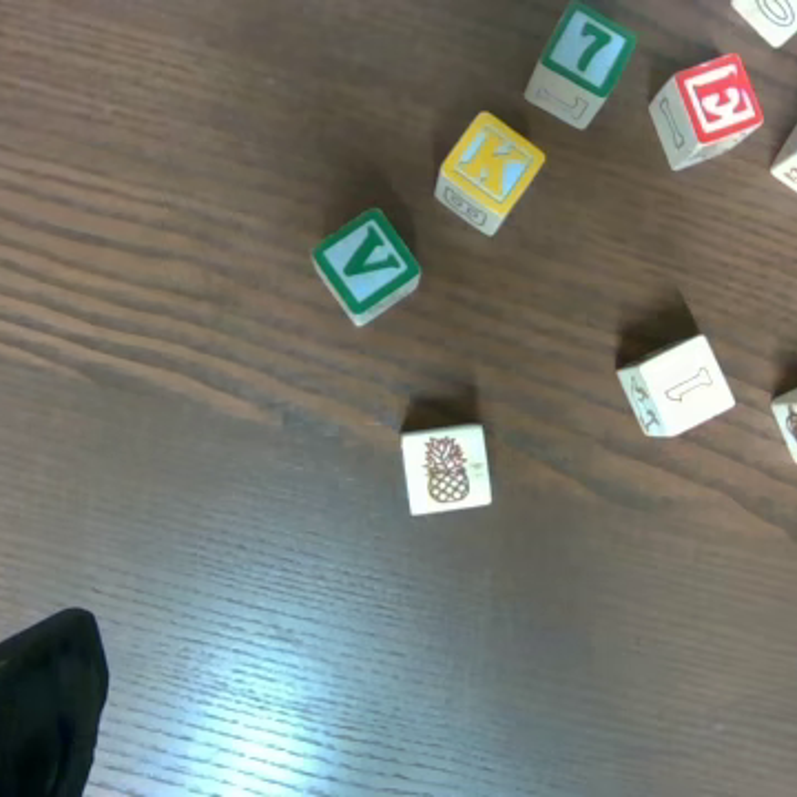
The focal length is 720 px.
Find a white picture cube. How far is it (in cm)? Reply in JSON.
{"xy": [674, 384], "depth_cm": 27.3}
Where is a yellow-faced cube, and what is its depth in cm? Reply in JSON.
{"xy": [492, 167], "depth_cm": 26.9}
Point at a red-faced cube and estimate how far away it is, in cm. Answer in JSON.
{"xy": [707, 114], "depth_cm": 27.9}
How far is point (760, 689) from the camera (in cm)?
30.5
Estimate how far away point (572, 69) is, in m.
0.274
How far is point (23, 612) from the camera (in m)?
0.276
